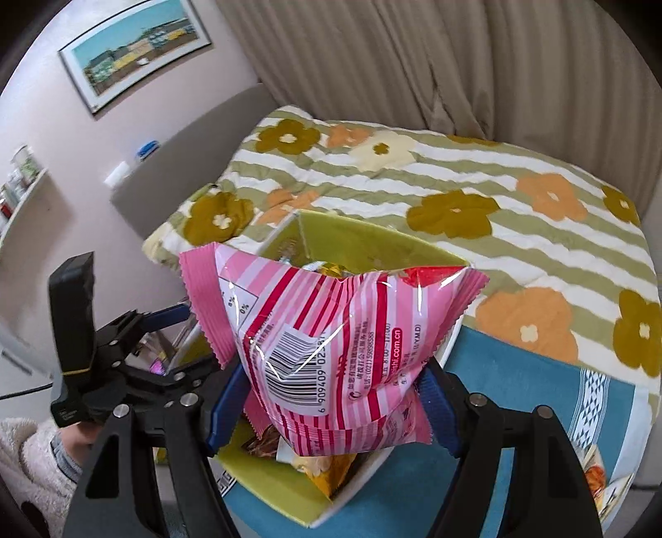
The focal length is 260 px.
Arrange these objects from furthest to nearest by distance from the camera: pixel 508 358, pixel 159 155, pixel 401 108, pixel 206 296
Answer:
pixel 401 108 → pixel 159 155 → pixel 508 358 → pixel 206 296

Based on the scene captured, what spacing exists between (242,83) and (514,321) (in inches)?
65.65

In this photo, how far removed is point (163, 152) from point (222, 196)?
433 mm

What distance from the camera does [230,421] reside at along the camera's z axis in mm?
66

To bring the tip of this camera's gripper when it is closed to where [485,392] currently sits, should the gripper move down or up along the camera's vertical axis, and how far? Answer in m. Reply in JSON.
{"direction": "down", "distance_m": 0.103}

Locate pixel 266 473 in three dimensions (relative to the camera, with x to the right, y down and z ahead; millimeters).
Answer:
(-65, 190, 194)

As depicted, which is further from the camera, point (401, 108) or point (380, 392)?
point (401, 108)

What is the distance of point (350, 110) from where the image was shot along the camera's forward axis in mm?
1214

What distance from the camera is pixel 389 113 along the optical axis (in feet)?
3.71

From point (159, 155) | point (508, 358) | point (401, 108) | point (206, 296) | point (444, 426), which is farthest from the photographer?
point (401, 108)

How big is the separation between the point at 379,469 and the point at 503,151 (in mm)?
1084

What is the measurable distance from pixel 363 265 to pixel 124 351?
309 millimetres

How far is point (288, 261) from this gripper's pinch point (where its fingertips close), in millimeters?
258

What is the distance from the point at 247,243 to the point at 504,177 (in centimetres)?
94.5

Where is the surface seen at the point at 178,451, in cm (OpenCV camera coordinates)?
(-3.9, 4.3, 4.5)

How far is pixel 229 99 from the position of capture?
1.03m

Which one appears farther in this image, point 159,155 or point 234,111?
point 234,111

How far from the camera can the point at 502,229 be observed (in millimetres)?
581

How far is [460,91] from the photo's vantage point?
0.75 meters

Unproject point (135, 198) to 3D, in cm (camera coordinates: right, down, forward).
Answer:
(-86.3, -36.9, 82.4)

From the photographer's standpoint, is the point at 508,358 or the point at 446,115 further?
the point at 446,115

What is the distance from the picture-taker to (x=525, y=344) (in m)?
0.42

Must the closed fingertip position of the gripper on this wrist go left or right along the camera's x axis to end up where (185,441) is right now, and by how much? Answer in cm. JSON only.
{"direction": "left", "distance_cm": 3.9}

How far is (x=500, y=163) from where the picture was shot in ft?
2.34

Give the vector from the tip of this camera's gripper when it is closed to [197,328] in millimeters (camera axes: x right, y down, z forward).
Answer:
(-170, 21, 155)

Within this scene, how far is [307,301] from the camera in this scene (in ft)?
0.27

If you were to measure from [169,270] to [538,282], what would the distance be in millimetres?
1449
